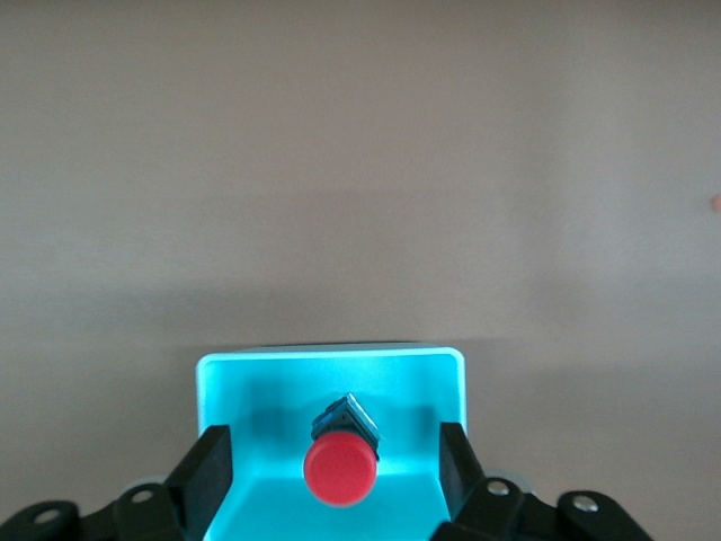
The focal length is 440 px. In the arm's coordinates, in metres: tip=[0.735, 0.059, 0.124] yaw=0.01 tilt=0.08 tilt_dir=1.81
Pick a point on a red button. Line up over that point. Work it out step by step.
Red button: at (339, 468)
Where the gripper would land: (353, 364)
Offset right in the picture ≈ -0.003 m
Offset up in the picture ≈ -0.036 m
Picture right, in the arm's axes = (cos(yaw), sin(yaw)) = (cos(0.01), sin(0.01)) = (1.000, 0.010)
Picture up, in the arm's axes = (-sin(yaw), cos(yaw)) = (-0.010, 1.000)
Move = offset right × picture right + offset up × picture up = -0.003 × (1.000, 0.010) + (-0.036) × (-0.010, 1.000) = (-0.003, -0.036) m
Target = tip + move = (0.735, 0.059) + (-0.003, -0.036) = (0.732, 0.023) m
Length of the move = √((-0.003)² + (-0.036)²) = 0.036 m
Lined up before the move (within 0.02 m)? 0.036 ≥ 0.02, so no
